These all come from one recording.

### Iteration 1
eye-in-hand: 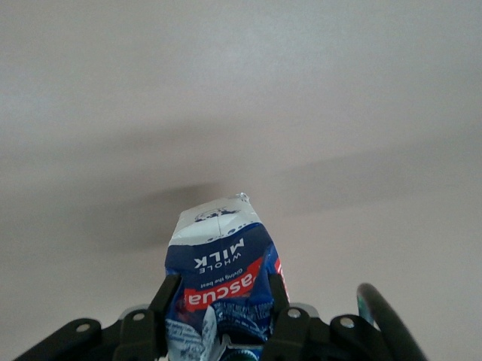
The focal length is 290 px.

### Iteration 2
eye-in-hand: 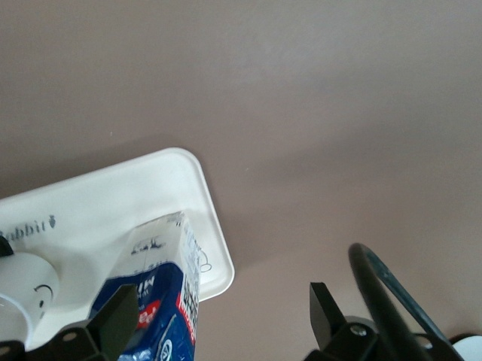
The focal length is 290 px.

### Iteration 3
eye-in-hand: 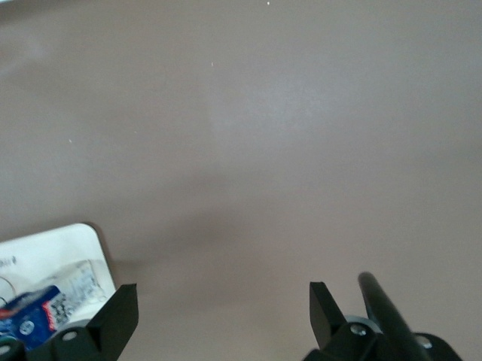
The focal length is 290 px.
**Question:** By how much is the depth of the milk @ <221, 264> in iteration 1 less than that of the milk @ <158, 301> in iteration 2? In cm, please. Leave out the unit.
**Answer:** 4.5

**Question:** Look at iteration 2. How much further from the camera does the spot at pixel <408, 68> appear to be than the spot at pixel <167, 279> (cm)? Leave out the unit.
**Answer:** 18.2

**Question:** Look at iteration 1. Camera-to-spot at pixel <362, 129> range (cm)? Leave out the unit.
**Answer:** 43.8

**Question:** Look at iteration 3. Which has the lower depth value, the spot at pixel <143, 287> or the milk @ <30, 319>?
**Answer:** milk @ <30, 319>

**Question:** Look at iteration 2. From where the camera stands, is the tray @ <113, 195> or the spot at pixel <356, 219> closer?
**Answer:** tray @ <113, 195>

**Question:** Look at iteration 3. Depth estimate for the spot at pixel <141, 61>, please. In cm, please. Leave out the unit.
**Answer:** 56.7

